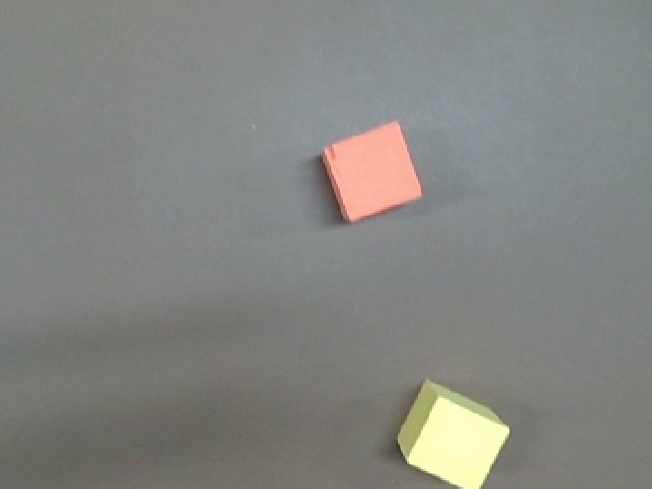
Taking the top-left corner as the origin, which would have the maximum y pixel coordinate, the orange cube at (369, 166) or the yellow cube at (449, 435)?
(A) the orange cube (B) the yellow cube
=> B
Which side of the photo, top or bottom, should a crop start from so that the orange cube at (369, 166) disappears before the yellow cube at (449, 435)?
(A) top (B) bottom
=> A
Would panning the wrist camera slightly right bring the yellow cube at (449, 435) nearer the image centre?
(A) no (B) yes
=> B
